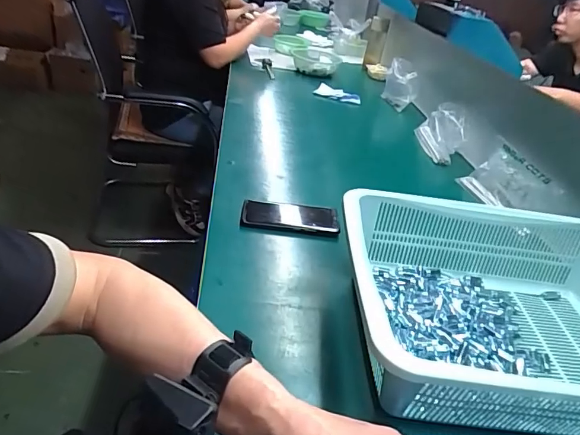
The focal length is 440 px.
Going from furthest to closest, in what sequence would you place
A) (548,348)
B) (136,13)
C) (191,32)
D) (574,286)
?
(136,13)
(191,32)
(574,286)
(548,348)

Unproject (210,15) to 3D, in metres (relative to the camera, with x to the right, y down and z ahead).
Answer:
(-0.257, -0.657, 1.426)

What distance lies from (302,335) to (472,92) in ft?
3.588

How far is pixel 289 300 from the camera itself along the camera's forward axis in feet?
1.916

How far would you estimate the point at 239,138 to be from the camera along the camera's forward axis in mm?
1016

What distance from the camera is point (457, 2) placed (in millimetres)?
1469

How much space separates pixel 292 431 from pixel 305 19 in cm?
236.8

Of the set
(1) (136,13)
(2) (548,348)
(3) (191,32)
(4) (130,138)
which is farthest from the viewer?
(1) (136,13)

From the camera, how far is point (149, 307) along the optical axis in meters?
0.401

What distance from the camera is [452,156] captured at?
105.7 centimetres

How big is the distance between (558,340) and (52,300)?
2.040 ft

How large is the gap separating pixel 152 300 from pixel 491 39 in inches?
55.84

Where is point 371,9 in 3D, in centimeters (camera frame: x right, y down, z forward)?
(41.5, -106.1, 223.9)

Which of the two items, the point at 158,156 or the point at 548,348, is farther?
the point at 158,156

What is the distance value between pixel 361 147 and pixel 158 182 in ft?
3.728

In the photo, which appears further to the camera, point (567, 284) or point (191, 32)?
point (191, 32)

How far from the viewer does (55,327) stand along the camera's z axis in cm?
39.3

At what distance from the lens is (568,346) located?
0.597 meters

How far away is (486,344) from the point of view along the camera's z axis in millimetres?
520

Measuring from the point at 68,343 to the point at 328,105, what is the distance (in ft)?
3.576

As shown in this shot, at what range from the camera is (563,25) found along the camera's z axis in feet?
5.205

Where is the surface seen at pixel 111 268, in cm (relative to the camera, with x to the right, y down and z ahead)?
(-17.2, 4.9, 42.4)

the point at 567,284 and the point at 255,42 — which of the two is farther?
the point at 255,42
